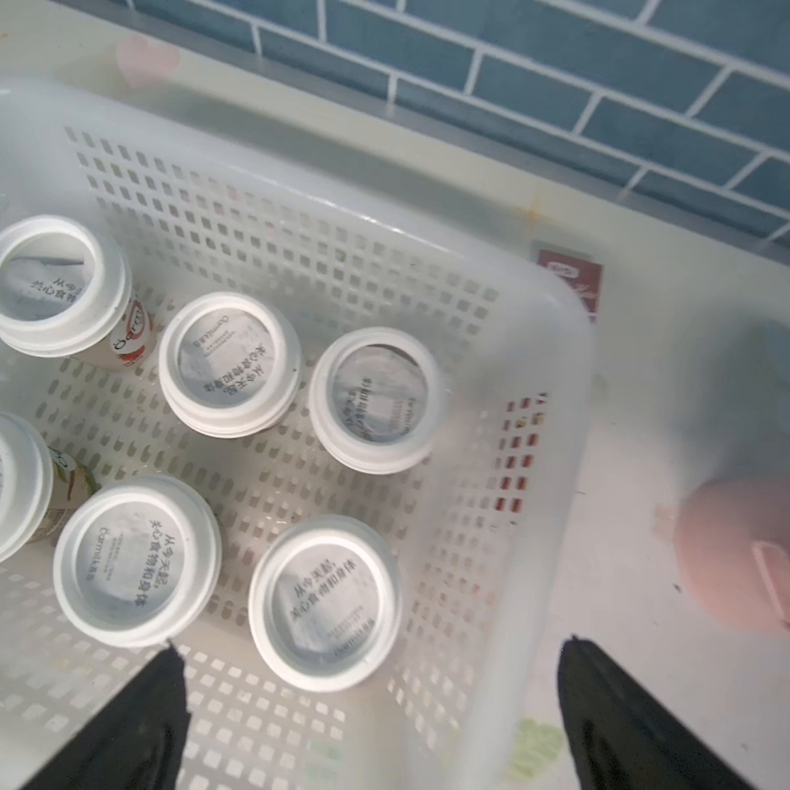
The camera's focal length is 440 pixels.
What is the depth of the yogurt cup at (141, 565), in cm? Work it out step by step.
True span ≈ 7.1 cm
Edge pixels: (86, 502), (191, 622)
Apparent span = √((191 − 86)² + (622 − 502)²) = 159 px
Depth = focal length × true span ÷ apparent span = 440 × 7.1 ÷ 159 = 19.6 cm
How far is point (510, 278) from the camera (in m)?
0.233
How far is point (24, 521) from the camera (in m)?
0.213
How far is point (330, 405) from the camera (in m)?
0.228
